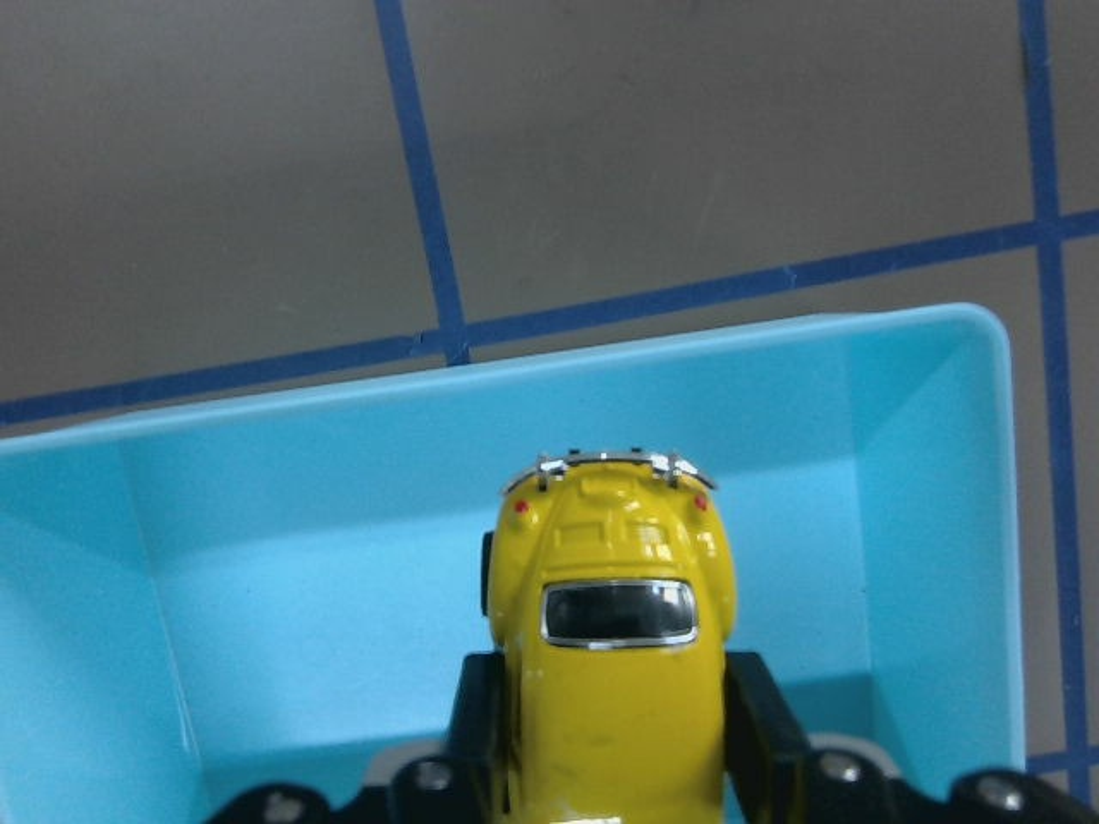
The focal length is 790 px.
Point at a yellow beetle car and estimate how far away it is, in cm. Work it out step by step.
Location: (608, 584)
Edges: (493, 637), (725, 637)
Size in pixels = 725 - 493 = 232 px
Actual size ≈ 4.2 cm
Depth = focal length * actual size / size in pixels = 790 * 4.2 / 232 = 14.3 cm
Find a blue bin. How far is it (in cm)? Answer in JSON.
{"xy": [237, 579], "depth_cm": 33.6}
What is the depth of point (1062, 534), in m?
0.33
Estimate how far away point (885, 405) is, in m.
0.29
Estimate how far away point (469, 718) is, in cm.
12.6
